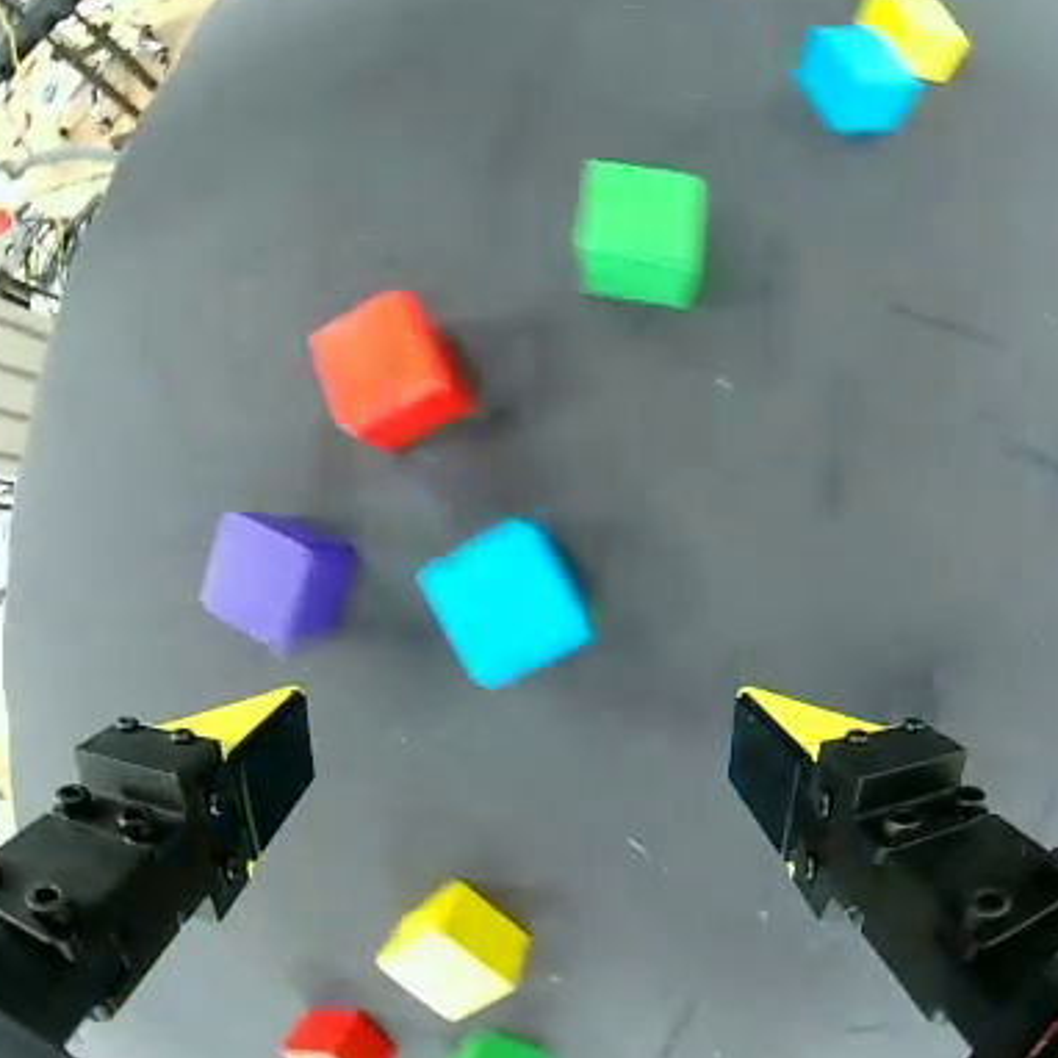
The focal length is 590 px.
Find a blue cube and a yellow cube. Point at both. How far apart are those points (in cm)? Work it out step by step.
Blue cube: at (502, 594), depth ~ 13.4 cm
Yellow cube: at (452, 954), depth ~ 12.7 cm
Gap across the image ~ 10.9 cm
Depth gap = 13.4 - 12.7 = 0.7 cm
Total distance = sqrt(gap across the image**2 + depth gap**2) = sqrt(10.9**2 + 0.7**2) = 10.9 cm
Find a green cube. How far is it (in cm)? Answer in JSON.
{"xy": [643, 214], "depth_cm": 13.8}
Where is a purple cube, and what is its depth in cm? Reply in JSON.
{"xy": [281, 574], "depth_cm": 14.1}
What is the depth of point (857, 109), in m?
0.148
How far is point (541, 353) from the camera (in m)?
0.168
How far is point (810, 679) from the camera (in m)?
0.150
